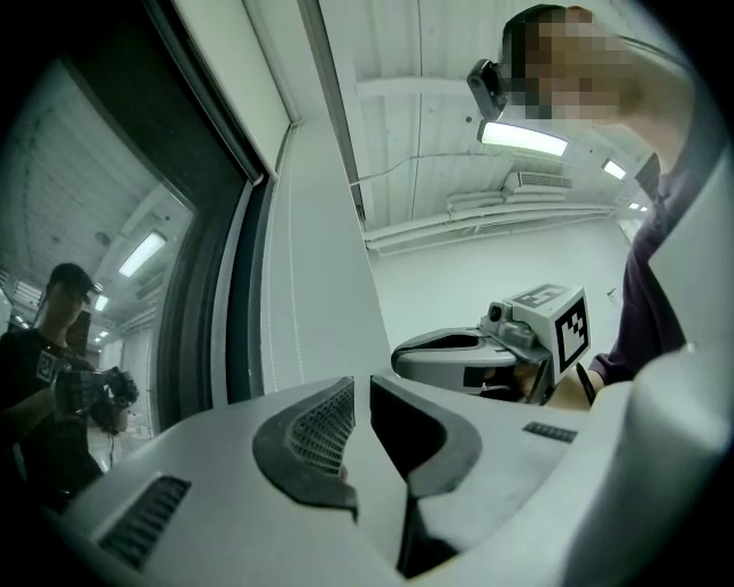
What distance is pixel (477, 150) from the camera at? Approx. 4.2 ft.
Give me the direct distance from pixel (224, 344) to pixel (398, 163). Approx. 6.0 ft.
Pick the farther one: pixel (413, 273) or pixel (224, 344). Pixel (413, 273).
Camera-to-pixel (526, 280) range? Approx. 5.6 ft.
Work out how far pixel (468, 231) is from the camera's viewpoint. Approx. 6.4 ft.
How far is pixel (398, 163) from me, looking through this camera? Approx. 4.6 ft.
